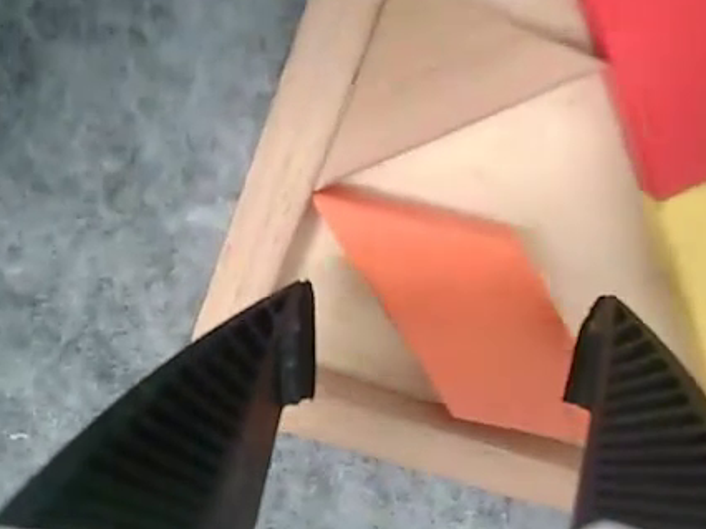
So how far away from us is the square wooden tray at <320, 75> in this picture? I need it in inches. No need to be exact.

Around 5in

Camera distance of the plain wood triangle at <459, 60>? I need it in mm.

Around 116mm

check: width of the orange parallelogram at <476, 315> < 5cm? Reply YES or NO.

YES

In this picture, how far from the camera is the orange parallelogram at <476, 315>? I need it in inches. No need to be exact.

Around 5in

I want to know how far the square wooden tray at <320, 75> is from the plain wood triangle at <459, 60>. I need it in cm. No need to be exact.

Around 2cm

